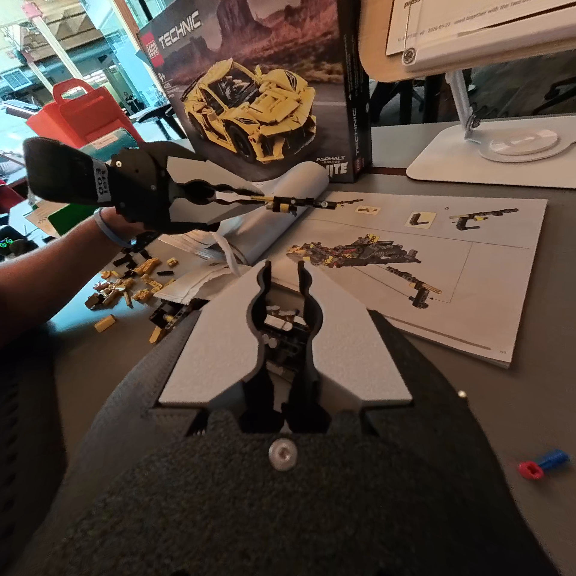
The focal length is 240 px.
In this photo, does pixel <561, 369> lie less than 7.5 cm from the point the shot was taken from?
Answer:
no
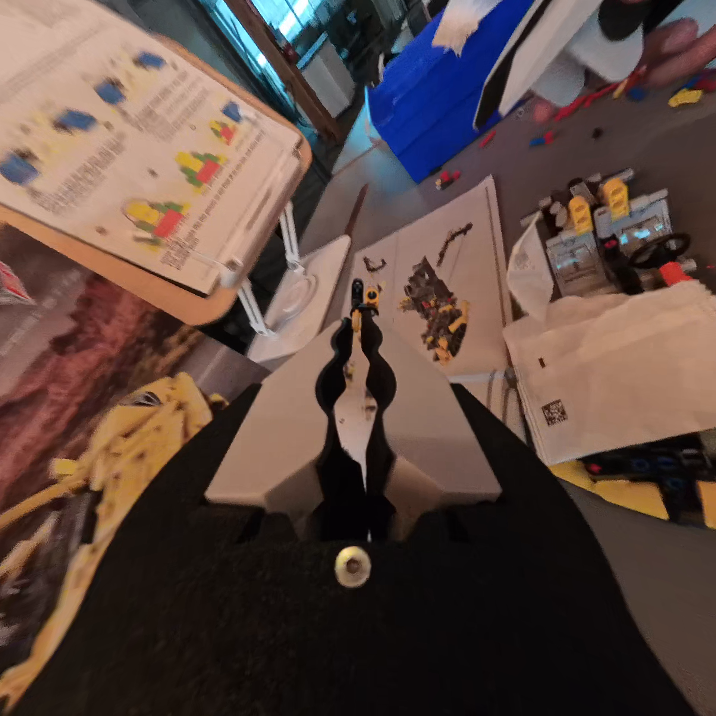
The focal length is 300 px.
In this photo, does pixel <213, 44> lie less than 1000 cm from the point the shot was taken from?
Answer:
yes
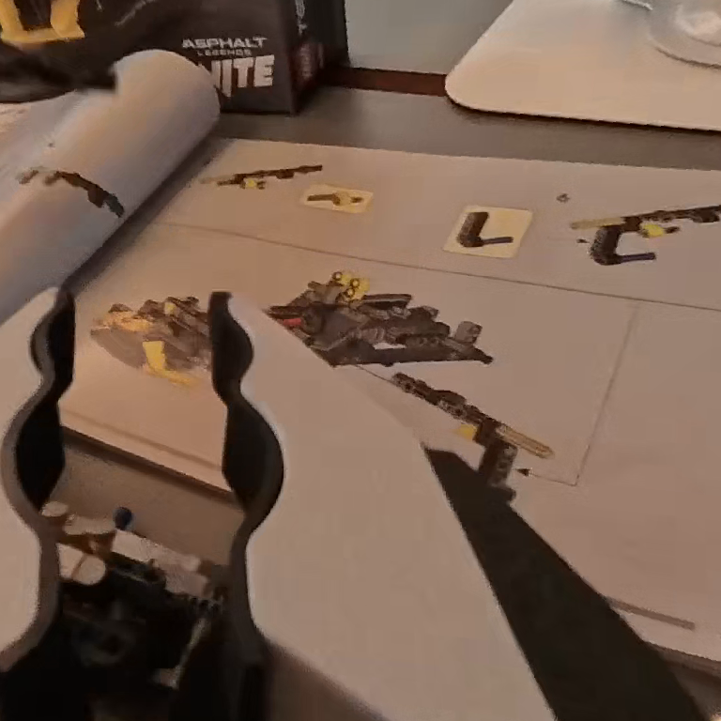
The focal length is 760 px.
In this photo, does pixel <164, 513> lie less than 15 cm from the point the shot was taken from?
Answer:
no
